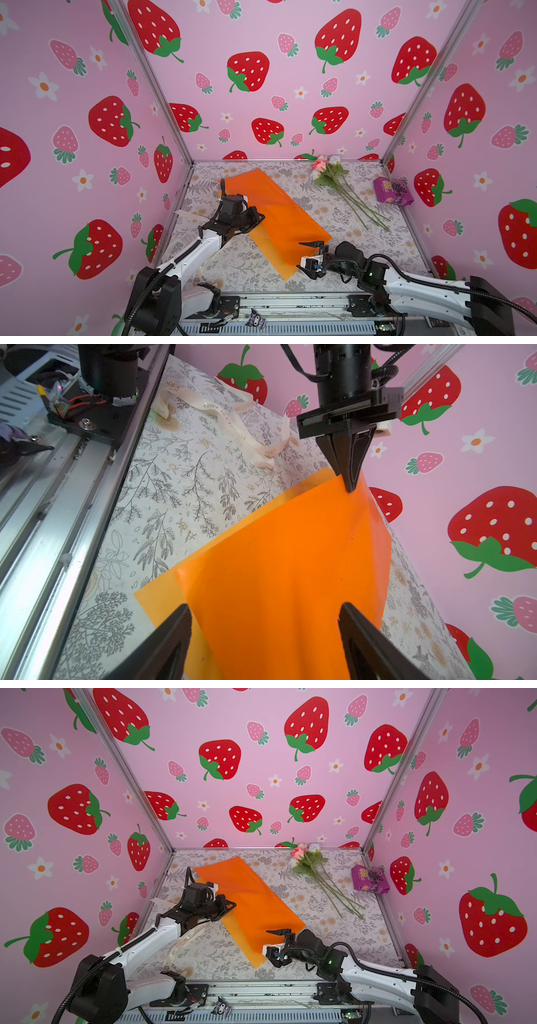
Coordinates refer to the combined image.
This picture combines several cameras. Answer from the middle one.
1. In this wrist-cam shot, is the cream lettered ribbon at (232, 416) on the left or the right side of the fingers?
Left, no doubt.
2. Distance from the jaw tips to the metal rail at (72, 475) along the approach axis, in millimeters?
Close to 137 mm.
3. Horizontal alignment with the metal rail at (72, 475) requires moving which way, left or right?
Left, as far as I can tell.
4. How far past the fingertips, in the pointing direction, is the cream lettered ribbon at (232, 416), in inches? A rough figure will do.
Around 16 in to go.
